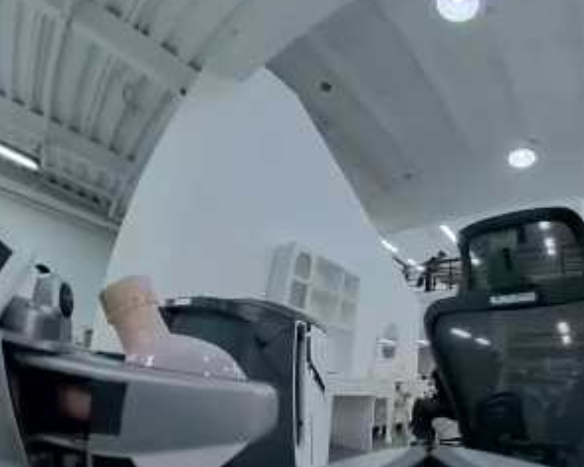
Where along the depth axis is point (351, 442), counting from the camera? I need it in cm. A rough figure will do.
The depth of point (351, 442) is 253 centimeters.
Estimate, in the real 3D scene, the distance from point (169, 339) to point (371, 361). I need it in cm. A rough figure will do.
The 3D distance between point (169, 339) and point (371, 361) comes to 356 centimeters.
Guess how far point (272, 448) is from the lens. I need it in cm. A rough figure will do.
The depth of point (272, 448) is 104 centimeters.
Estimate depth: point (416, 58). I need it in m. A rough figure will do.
The camera sees point (416, 58) at a depth of 4.16 meters.
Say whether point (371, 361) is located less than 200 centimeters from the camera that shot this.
No.
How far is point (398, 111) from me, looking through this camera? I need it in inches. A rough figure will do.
Point (398, 111) has a depth from the camera of 203 inches.
